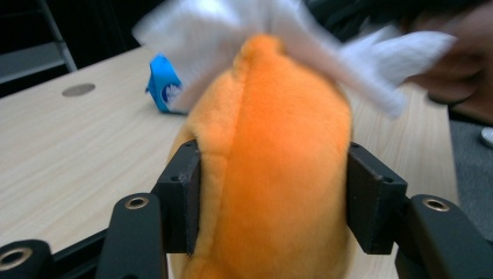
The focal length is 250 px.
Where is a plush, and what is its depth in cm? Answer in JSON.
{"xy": [268, 124], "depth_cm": 10.1}
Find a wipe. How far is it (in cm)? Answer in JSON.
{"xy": [195, 30], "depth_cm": 12.1}
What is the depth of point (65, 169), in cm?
26.0
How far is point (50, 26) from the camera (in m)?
1.588
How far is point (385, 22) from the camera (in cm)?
11.2
